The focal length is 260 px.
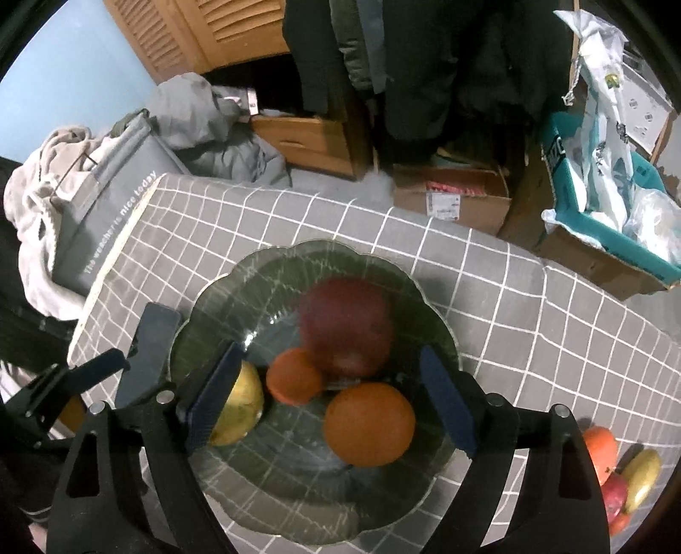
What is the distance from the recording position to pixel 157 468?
39mm

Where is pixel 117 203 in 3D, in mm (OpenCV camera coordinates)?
(-376, -128, 340)

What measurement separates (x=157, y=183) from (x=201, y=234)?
7.25 inches

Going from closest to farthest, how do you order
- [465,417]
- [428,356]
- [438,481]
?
1. [465,417]
2. [428,356]
3. [438,481]

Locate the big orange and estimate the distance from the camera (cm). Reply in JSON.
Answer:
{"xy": [369, 424], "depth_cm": 14.3}

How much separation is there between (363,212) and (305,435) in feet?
0.697

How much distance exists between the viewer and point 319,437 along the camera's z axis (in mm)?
192

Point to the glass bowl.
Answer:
(204,298)

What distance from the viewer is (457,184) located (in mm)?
557

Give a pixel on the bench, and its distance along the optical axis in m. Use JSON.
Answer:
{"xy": [511, 307], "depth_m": 0.179}

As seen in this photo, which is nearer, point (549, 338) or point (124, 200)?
point (549, 338)

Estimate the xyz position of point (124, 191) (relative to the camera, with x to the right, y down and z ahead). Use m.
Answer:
(-0.365, -0.149, 0.344)

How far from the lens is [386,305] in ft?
0.586

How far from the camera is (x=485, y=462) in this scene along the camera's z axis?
4.4cm

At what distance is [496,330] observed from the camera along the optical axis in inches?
7.07

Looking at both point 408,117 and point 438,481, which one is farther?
point 408,117

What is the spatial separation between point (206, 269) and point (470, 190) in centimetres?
58.6

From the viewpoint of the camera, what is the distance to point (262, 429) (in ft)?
0.672

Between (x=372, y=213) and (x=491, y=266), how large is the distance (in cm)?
12.2

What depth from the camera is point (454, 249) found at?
0.212 m
